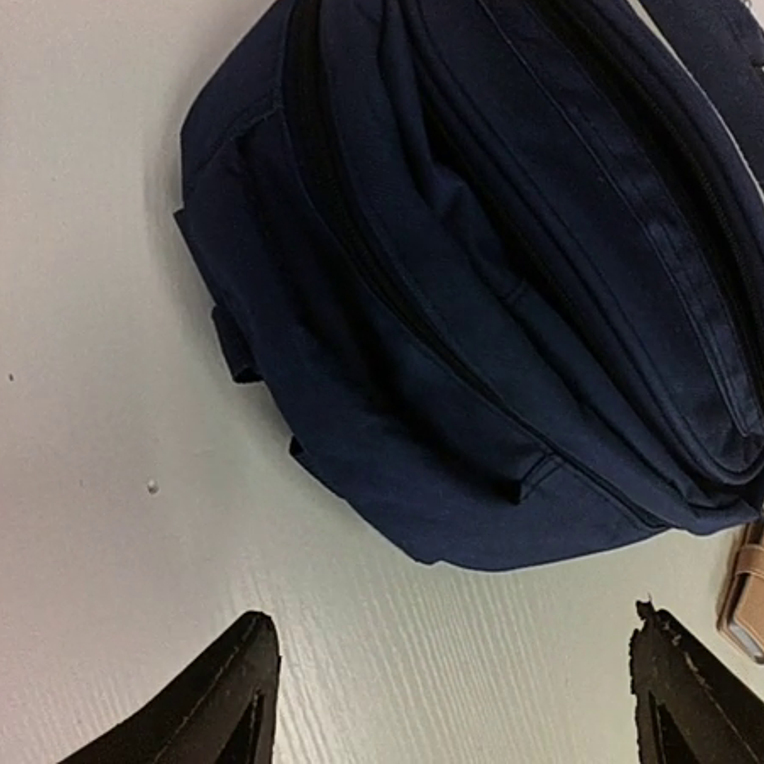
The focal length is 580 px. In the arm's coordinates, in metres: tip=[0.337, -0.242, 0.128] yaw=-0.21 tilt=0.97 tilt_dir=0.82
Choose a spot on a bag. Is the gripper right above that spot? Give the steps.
Bag: pixel (514, 217)
Where the gripper would land: (260, 585)
Offset right in the image ~ 0.026 m
Offset up in the image ~ 0.101 m
Image right, in the arm's axes = (cos(yaw), sin(yaw)) = (cos(-0.21), sin(-0.21)) = (0.978, -0.208)
Image up, in the arm's axes = (-sin(yaw), cos(yaw)) = (0.208, 0.978)
Move = offset right * image right + offset up * image up = 0.026 * (0.978, -0.208) + 0.101 * (0.208, 0.978) = (0.046, 0.093) m
Goal = tip + move = (0.337, -0.242) + (0.046, 0.093) = (0.383, -0.149) m
Length of the move = sqrt(0.046**2 + 0.093**2) = 0.104 m
Lined up (within 0.02 m)? 0.104 >= 0.02, so no
